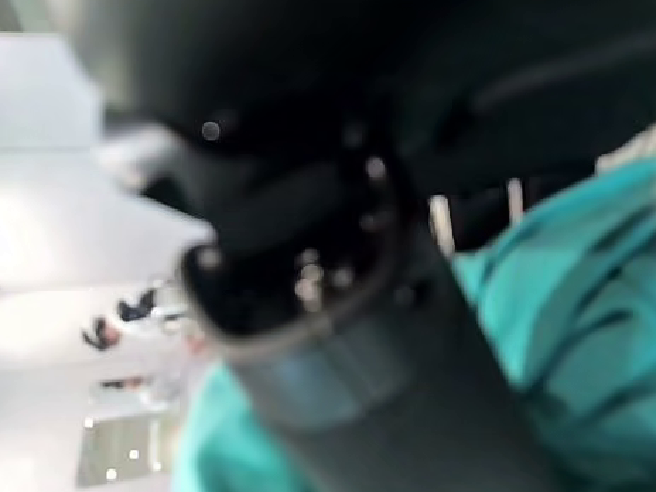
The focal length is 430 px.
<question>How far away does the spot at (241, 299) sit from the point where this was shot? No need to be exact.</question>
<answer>Roughly 6 cm.</answer>
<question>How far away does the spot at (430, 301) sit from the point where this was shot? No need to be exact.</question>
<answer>Roughly 6 cm.</answer>
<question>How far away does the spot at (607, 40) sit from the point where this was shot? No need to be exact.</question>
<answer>Roughly 6 cm.</answer>
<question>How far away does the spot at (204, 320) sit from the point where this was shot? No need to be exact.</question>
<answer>Roughly 6 cm.</answer>
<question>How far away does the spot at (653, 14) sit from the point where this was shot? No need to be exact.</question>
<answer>Roughly 5 cm.</answer>
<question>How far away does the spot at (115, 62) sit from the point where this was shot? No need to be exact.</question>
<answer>Roughly 5 cm.</answer>
